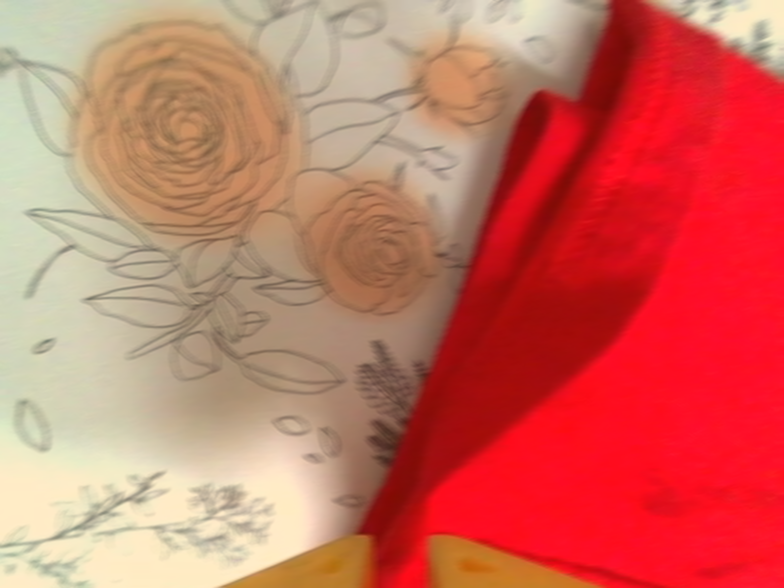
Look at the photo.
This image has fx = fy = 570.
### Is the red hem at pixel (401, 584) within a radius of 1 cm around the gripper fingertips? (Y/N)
N

